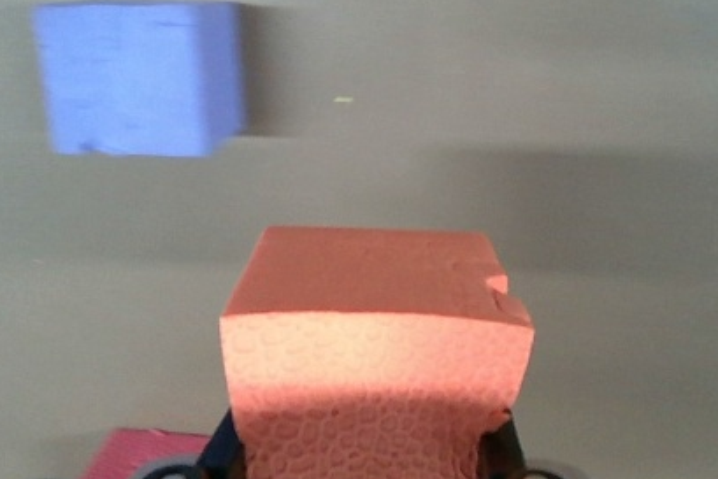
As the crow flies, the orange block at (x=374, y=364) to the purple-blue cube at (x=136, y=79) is 181 millimeters.
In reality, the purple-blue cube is 82 millimeters wide.
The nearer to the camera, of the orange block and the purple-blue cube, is the orange block.
